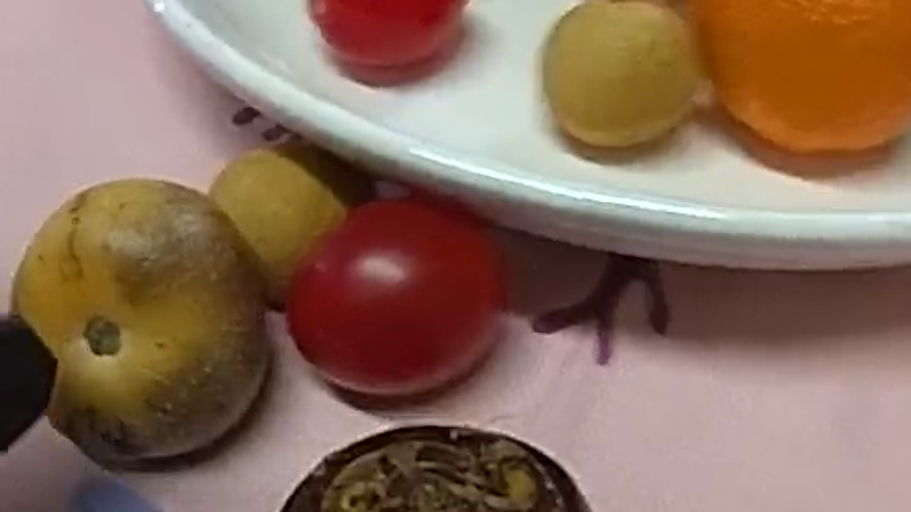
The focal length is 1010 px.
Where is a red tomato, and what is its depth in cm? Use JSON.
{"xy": [396, 294], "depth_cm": 13.9}
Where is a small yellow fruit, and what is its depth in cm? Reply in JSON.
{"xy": [281, 212], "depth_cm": 15.5}
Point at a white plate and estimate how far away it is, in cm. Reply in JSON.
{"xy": [778, 238], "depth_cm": 12.6}
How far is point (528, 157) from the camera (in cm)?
17.4
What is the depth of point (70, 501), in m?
0.147
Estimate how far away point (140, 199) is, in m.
0.138
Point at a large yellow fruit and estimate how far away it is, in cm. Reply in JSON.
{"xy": [142, 318], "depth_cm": 13.5}
